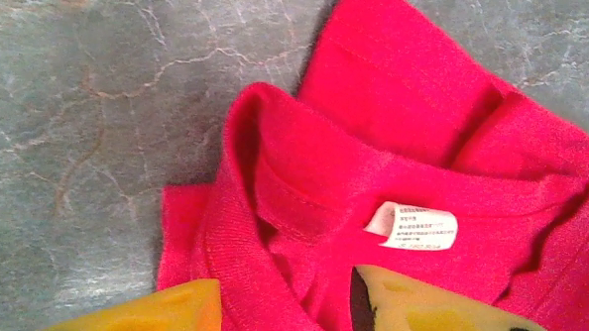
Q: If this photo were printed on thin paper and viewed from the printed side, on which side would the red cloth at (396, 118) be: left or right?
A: Right
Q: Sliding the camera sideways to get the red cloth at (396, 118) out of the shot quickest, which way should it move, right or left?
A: Left
